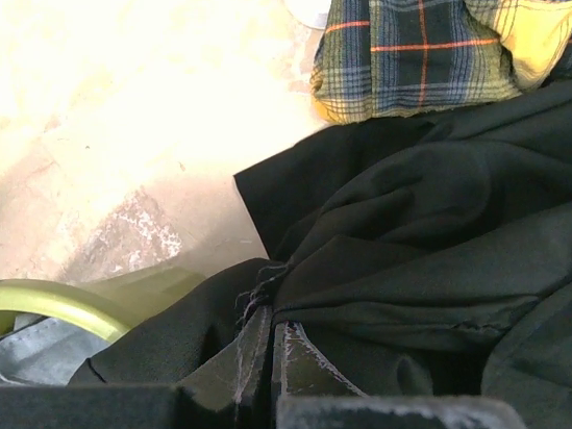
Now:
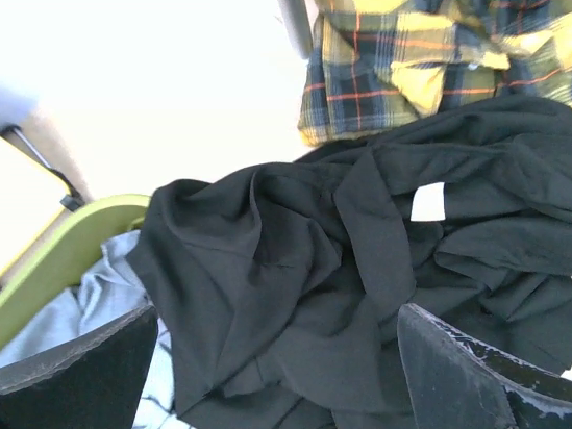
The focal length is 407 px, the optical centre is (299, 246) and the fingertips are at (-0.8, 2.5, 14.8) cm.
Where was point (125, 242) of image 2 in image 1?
[26, 339]
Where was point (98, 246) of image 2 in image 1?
out of view
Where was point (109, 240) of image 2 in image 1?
out of view
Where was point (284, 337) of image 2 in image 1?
out of view
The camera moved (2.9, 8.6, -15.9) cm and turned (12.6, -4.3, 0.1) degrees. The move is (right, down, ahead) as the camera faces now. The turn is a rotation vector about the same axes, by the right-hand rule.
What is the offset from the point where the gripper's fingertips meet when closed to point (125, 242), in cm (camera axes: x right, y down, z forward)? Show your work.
In image 1: (26, 339)
Lens distortion: small
Corrected for the turn = (26, 339) rotated by (-12.6, 4.3, -0.1) degrees = (50, 433)
Disparity in y = 433 - 242 = 191 px
Pixels from centre = 433 - 246 = 187 px
Depth = (focal length × move down - pixels from centre × move ahead) / disparity = (407 × 8.6 - 187 × (-15.9)) / 191 = (3500.2 - (-2973.3)) / 191 = 6473.5 / 191 = 33.9 cm
Right of the camera = (x - centre x) × depth / focal length = (125 - 299) × 33.9 / 407 = -14.5 cm
Down from the camera = (y - centre y) × depth / focal length = (242 - 246) × 33.9 / 407 = -0.3 cm
From the fingertips = (right, down, depth) - fingertips = (-14.5, -0.3, 33.9) - (-0.8, 2.5, 14.8) = (-13.7, -2.8, 19.1) cm
Between the fingers? no
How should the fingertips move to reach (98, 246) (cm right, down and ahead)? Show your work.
In image 1: out of view, so can't triangulate
Depth by eye ≈ 33.5 cm
Right of the camera ≈ -16.7 cm
Down from the camera ≈ 0.0 cm
From the fingertips = (right, down, depth) - fingertips = (-16.7, 0.0, 33.5) - (-0.8, 2.5, 14.8) = (-15.9, -2.5, 18.7) cm
Between the fingers? no
